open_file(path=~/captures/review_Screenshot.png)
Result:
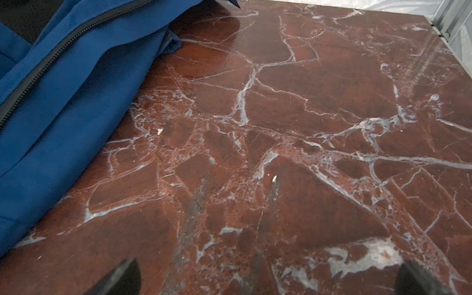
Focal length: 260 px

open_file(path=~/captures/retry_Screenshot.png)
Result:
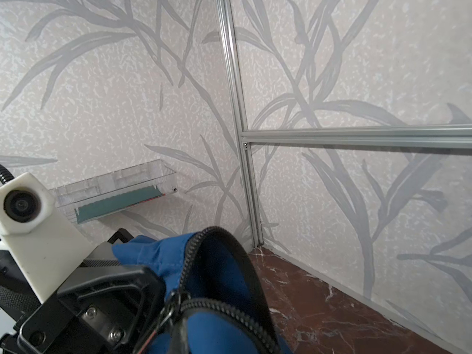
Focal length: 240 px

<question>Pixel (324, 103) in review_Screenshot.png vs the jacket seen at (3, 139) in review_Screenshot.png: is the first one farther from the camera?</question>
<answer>yes</answer>
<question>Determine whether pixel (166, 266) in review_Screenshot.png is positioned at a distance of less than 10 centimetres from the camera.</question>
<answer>no</answer>
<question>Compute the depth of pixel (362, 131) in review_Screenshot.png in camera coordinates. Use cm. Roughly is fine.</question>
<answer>around 23 centimetres</answer>
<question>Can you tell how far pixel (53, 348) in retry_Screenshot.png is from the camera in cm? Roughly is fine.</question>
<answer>around 12 centimetres</answer>
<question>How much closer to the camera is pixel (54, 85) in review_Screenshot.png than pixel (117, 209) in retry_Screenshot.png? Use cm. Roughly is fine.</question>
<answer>37 centimetres</answer>
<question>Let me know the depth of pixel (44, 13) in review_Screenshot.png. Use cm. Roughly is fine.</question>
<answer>around 20 centimetres</answer>
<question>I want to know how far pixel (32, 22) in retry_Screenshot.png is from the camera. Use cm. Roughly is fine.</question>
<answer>around 51 centimetres</answer>
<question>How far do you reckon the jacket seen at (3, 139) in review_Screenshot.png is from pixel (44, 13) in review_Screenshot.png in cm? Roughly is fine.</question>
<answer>around 9 centimetres</answer>
